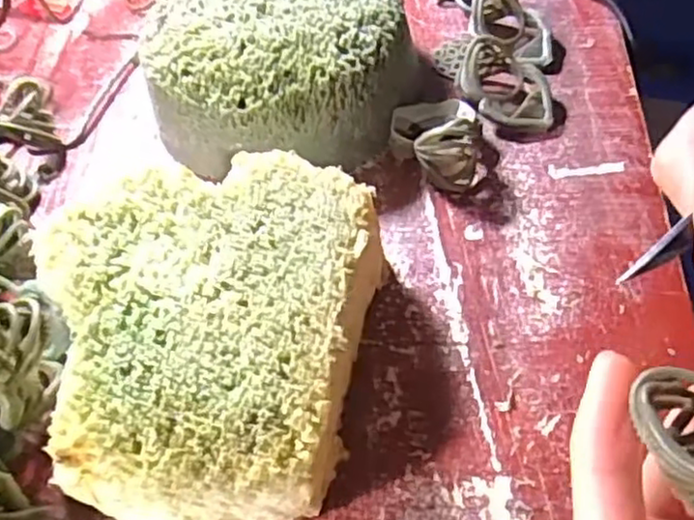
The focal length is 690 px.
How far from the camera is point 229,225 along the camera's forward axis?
0.210 meters

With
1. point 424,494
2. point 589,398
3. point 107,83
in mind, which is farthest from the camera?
point 107,83

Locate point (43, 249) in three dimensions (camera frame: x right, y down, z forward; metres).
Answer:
(-0.089, -0.003, 0.212)

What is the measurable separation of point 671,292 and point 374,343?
0.330ft

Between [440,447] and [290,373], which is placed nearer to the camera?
[290,373]

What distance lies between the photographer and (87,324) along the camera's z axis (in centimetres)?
19.8

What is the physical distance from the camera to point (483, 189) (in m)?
0.258

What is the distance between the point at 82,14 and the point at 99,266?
7.85 inches

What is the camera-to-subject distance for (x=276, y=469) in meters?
0.170

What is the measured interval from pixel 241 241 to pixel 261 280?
0.016 metres

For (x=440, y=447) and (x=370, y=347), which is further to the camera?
(x=370, y=347)

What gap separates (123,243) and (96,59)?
157 millimetres

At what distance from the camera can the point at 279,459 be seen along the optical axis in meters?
0.171

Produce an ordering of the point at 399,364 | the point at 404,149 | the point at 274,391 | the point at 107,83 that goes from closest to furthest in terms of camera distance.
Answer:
the point at 274,391
the point at 399,364
the point at 404,149
the point at 107,83

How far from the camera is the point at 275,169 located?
220 mm

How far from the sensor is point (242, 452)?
172 millimetres

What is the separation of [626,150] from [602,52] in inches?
2.33

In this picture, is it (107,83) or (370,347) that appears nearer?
(370,347)

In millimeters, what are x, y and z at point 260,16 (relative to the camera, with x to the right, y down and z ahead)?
(-33, -93, 263)

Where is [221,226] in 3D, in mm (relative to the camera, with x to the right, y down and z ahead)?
(-37, -10, 210)

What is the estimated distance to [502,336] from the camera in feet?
0.729

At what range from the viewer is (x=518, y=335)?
0.222 meters

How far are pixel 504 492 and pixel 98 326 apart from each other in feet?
0.400
